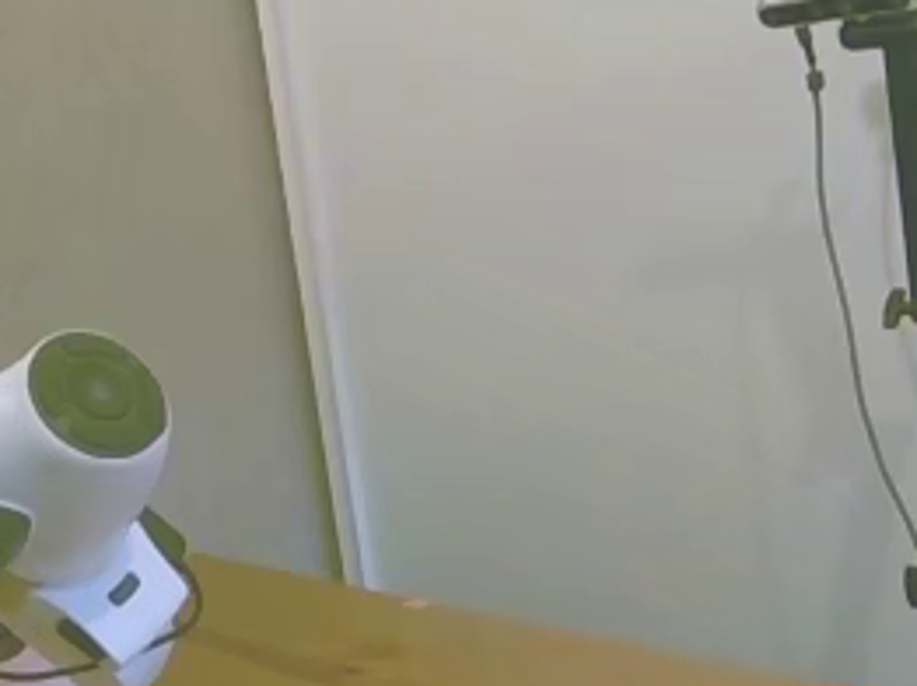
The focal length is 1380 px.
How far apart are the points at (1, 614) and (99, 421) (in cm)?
23.6
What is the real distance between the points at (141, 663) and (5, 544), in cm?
15.7
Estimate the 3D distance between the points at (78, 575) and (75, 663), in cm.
9.8
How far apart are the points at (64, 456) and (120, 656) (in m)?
0.165
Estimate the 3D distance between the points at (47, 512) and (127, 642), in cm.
12.3
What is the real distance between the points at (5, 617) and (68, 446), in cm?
23.4
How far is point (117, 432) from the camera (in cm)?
63.7
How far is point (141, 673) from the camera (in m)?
0.784
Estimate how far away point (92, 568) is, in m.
0.731
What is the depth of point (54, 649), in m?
0.805
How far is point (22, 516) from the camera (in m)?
0.652
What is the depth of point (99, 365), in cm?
65.0
